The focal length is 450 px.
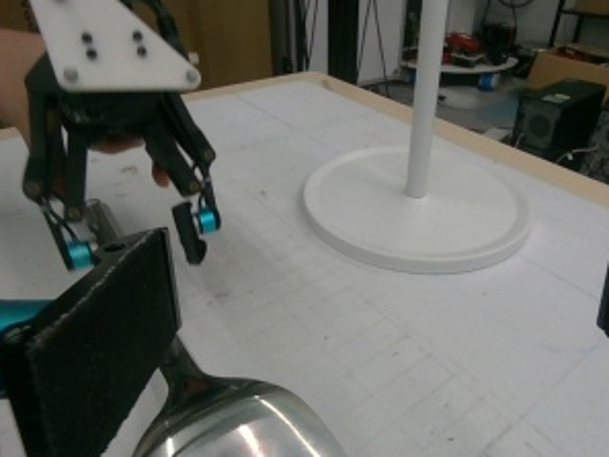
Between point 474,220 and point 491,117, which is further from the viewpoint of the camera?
point 491,117

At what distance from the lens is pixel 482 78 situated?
335.1cm

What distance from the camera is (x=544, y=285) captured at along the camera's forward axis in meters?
0.312

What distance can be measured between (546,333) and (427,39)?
22.9 centimetres

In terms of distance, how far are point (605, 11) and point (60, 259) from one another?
3740 mm

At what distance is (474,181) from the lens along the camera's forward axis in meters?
0.425

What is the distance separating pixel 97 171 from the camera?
50.0 cm

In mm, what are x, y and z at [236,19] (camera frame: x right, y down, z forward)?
(-342, -1073, 2303)

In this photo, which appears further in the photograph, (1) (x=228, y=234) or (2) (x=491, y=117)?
(2) (x=491, y=117)

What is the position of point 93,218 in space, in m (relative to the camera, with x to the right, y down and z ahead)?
(-0.181, -0.009, 0.400)

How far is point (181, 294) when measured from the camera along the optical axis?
12.77 inches

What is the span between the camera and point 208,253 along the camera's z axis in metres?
0.364

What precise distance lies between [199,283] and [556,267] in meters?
0.270

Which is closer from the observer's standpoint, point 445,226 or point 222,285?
point 222,285

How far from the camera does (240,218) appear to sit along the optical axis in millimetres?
407

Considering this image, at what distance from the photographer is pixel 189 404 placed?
208mm

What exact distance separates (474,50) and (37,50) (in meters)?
3.756
